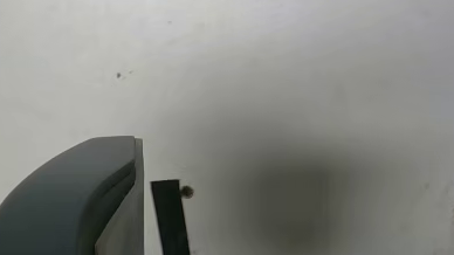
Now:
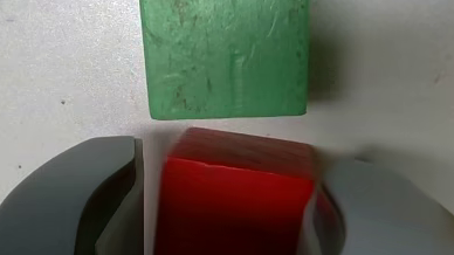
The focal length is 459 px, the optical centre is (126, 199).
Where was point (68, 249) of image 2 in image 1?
on the gripper
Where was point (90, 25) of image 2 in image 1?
out of view
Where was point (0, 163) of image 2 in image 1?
out of view
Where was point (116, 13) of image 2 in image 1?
out of view
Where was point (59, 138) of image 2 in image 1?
out of view
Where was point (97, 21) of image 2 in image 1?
out of view
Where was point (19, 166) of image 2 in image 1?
out of view
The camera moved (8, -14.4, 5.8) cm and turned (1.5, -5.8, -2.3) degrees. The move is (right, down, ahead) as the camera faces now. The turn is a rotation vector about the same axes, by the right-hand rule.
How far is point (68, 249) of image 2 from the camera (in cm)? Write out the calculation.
Match in image 1: it moves with the camera, so can't triangulate
Depth by eye ≈ 8.1 cm
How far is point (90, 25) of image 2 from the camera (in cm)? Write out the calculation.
Match in image 1: out of view, so can't triangulate
Depth by eye ≈ 15.0 cm
